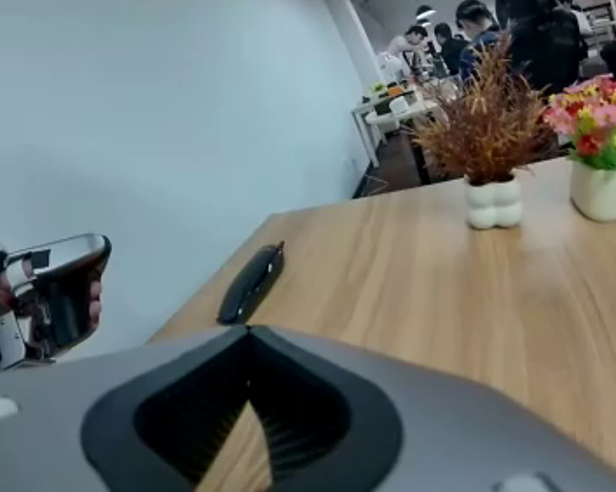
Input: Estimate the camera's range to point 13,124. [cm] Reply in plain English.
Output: 40.5cm from the camera.
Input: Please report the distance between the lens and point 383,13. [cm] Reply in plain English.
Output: 392.2cm, roughly.
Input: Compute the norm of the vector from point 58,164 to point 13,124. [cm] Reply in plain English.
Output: About 19.0cm.
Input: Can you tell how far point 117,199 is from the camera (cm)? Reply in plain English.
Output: Approximately 72.3cm.
